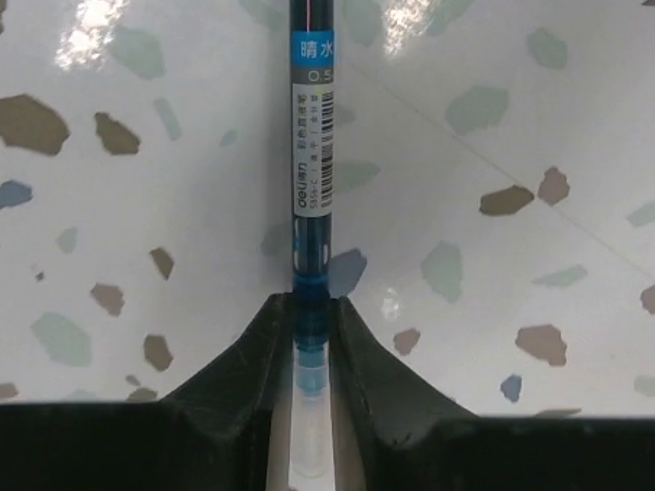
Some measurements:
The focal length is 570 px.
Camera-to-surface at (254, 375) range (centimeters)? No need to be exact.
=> 9 centimetres
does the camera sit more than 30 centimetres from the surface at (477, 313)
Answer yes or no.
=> no
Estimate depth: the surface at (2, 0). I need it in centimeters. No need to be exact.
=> 12 centimetres
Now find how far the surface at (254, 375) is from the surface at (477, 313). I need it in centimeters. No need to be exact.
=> 10 centimetres
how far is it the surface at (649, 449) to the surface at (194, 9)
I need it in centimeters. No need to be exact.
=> 12 centimetres
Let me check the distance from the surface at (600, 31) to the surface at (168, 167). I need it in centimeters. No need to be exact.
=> 11 centimetres
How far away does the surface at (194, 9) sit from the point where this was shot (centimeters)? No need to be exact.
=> 12 centimetres
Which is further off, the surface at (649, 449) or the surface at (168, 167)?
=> the surface at (168, 167)
